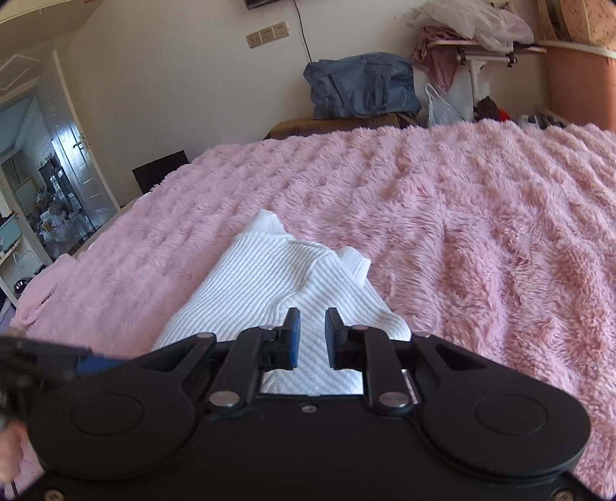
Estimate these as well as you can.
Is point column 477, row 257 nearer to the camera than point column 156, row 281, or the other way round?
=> point column 477, row 257
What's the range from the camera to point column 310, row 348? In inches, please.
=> approximately 7 inches
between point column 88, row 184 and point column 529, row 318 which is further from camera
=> point column 88, row 184
